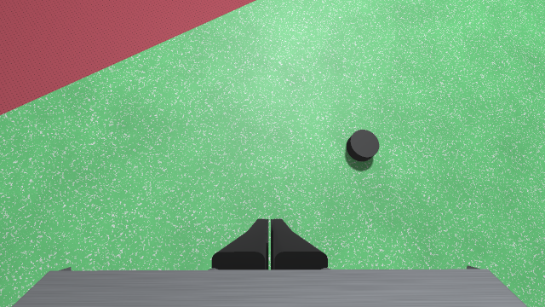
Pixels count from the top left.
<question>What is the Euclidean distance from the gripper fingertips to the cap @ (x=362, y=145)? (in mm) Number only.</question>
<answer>227</answer>
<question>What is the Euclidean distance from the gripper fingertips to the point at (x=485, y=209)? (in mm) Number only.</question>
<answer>312</answer>
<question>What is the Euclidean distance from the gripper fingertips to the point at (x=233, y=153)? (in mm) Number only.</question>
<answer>199</answer>
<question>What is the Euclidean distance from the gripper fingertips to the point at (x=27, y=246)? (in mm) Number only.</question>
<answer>247</answer>
